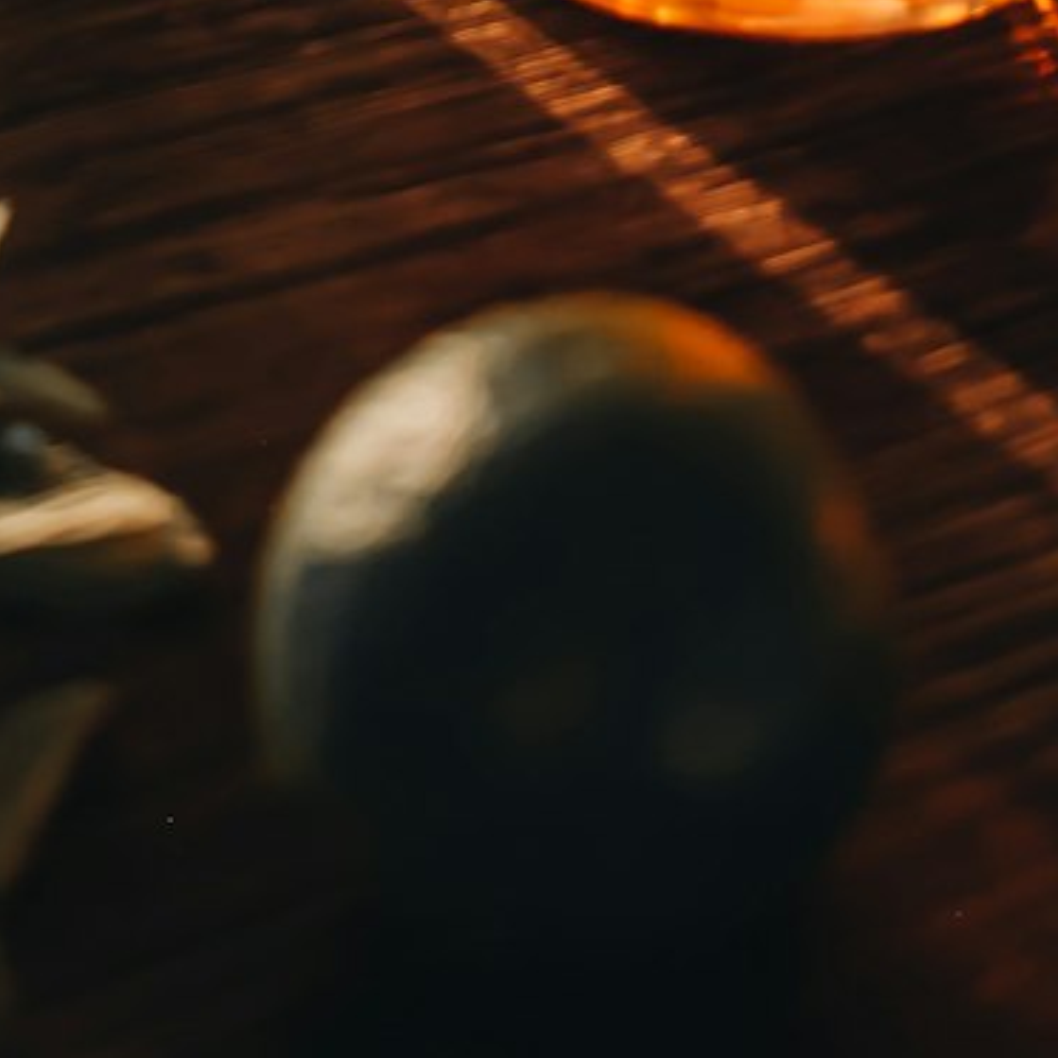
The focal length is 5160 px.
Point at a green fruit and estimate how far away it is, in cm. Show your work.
Pixel: (577, 628)
Opposite edges: (480, 319), (670, 931)
Span in the image = √((670 − 480)² + (931 − 319)²) = 641 px
Actual span ≈ 5.8 cm
Depth = focal length × actual span ÷ span in the image = 5160 × 5.8 ÷ 641 = 46.7 cm
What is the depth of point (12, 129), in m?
0.575
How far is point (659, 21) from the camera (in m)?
0.595
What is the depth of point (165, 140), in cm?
57.2
